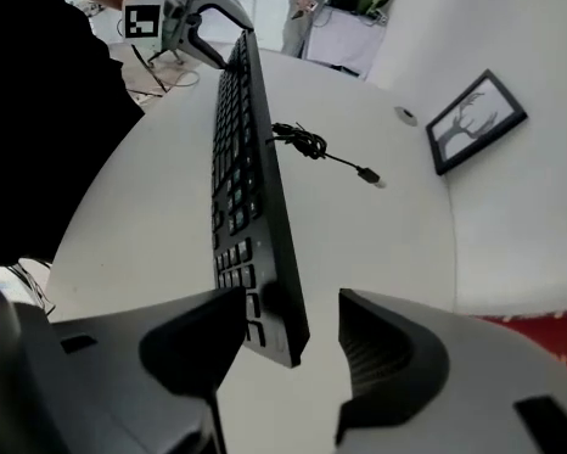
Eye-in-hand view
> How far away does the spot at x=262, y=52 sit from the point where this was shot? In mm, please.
353
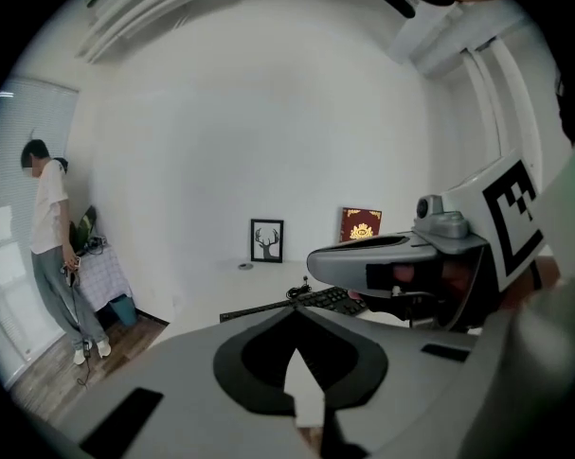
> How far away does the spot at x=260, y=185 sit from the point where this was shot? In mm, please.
614
